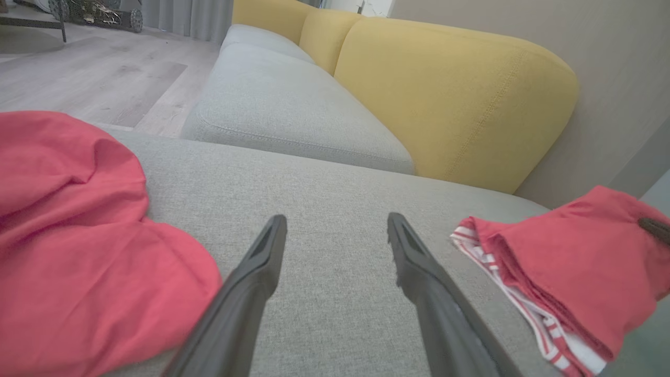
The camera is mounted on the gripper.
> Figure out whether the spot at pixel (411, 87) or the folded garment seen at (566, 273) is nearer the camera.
The folded garment seen at (566, 273).
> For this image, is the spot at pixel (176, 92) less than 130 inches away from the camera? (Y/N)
Y.
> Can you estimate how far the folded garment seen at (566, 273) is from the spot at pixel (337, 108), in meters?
0.618 meters.
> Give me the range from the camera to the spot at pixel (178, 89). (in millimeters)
1449 millimeters.
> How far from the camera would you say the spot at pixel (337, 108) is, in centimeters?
71.6 centimeters.
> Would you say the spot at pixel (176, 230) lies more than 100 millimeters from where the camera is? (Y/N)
Y.
